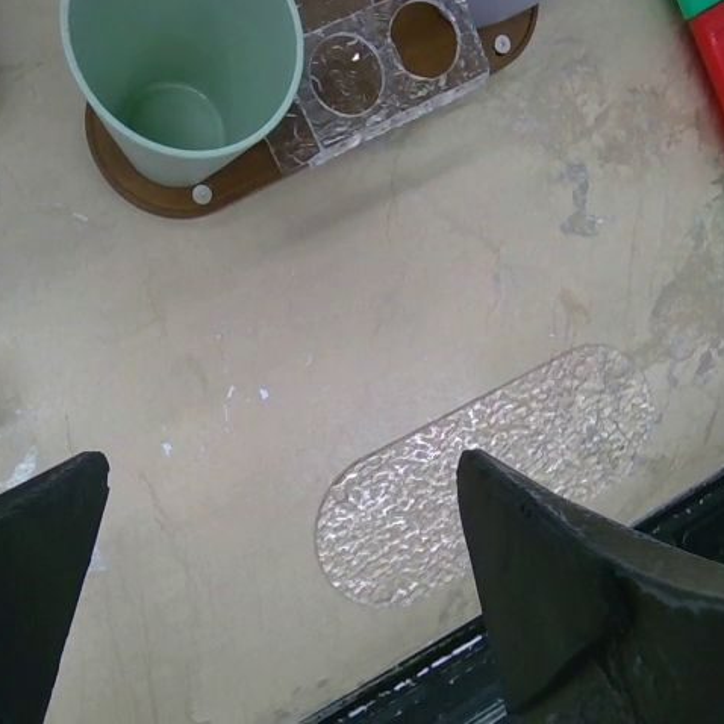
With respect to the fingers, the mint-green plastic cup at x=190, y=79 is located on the left.
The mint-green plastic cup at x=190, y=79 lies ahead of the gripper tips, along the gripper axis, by 25.6 centimeters.
